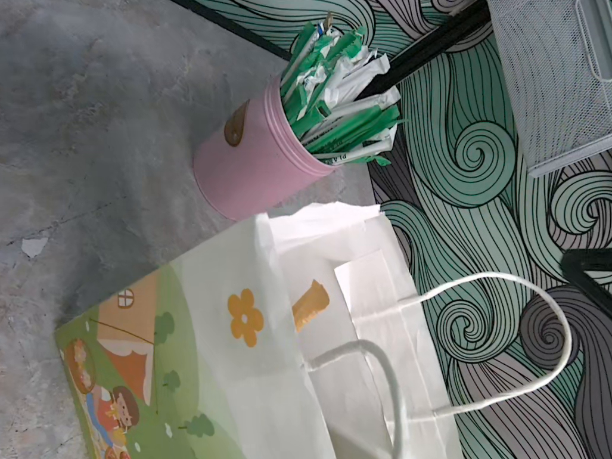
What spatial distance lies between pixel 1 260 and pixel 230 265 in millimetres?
252

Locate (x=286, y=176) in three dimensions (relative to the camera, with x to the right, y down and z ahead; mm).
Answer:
(-18, -49, 432)

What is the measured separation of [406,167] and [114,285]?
0.61 metres

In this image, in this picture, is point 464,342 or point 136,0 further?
point 464,342

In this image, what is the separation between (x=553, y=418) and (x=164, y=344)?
2.196ft

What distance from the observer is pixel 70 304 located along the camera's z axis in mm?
362

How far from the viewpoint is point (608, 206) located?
1.924ft

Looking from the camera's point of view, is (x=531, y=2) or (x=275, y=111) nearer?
(x=275, y=111)

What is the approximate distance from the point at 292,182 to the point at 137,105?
0.628ft

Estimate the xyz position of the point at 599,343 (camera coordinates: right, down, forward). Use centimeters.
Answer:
(46.6, 16.9, 57.8)

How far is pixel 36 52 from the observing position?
42.0cm

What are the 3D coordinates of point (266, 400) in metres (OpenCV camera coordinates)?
(-0.018, 0.076, 0.183)

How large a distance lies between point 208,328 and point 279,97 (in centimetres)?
25.6

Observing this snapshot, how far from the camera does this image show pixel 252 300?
7.25 inches

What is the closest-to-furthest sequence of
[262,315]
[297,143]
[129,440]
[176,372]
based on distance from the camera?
[262,315] < [176,372] < [129,440] < [297,143]

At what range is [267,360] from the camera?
18.0 centimetres

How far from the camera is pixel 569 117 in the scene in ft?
1.83

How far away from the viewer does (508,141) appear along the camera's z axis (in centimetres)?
69.4

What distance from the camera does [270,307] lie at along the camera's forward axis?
0.18m

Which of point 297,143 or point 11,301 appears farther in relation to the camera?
point 297,143

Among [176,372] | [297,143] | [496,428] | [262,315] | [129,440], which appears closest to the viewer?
[262,315]

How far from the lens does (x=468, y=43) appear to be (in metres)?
0.76

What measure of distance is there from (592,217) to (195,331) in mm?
644
